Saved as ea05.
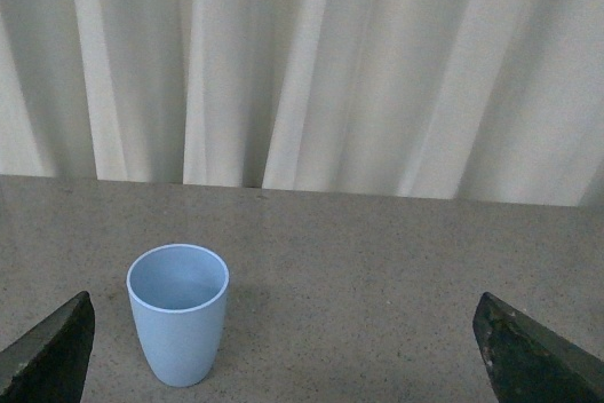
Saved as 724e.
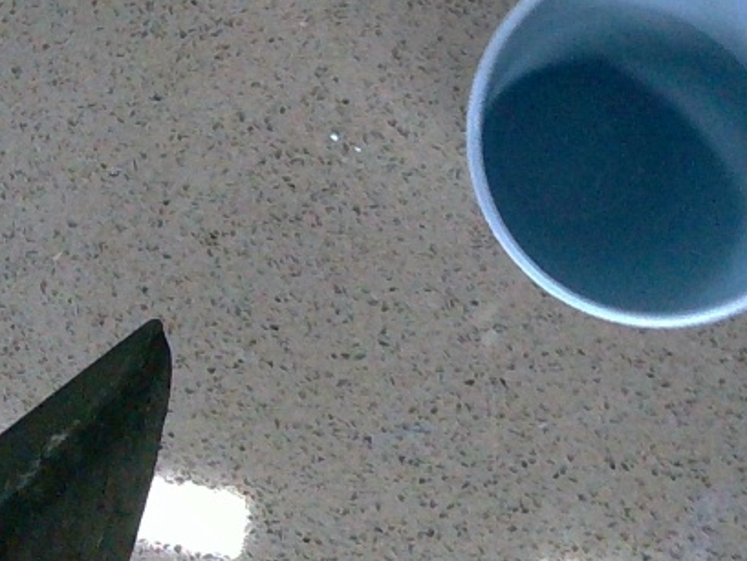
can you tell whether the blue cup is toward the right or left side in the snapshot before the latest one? left
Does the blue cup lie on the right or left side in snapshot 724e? right
